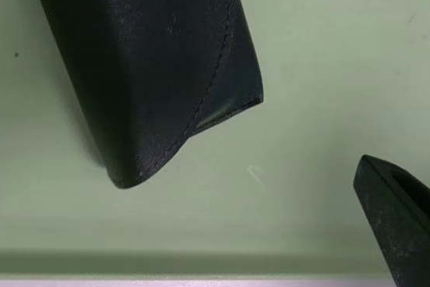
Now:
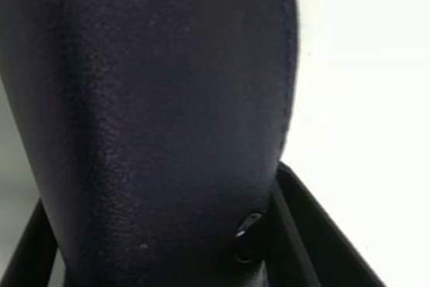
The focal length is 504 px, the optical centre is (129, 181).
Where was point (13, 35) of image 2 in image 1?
on the gripper
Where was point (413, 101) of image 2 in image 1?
out of view
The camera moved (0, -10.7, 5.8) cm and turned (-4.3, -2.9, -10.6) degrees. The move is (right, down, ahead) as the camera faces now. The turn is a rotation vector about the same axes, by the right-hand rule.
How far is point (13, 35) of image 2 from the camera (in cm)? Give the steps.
Same point in image 1: it moves with the camera, so can't triangulate
Estimated depth ~ 7.3 cm
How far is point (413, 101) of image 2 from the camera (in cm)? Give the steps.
Same point in image 1: out of view, so can't triangulate
Estimated depth ~ 11.9 cm
